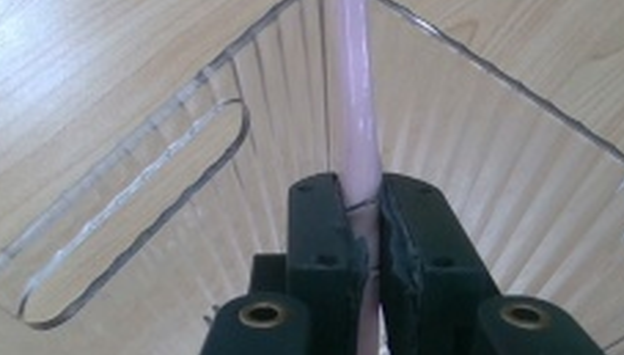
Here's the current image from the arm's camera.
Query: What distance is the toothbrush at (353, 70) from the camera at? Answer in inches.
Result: 4.0 in.
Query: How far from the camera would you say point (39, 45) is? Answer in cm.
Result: 27.0 cm.
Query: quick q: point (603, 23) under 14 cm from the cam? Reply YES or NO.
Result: NO.
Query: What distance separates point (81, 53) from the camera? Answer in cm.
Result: 26.7 cm.
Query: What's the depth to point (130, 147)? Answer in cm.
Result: 23.6 cm.
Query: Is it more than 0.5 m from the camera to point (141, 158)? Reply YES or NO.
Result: NO.
